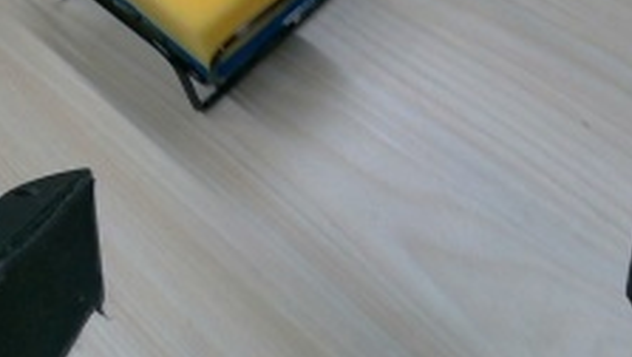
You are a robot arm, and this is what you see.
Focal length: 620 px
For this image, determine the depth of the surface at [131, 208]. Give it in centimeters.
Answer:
25.5 centimeters.
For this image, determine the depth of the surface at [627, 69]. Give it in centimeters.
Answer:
26.7 centimeters.
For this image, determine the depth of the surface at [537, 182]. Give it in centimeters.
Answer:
24.7 centimeters.
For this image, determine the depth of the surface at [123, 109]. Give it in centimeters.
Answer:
27.6 centimeters.
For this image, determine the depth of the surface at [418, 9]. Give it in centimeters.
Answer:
28.7 centimeters.
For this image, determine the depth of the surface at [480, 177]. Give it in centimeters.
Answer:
25.0 centimeters.
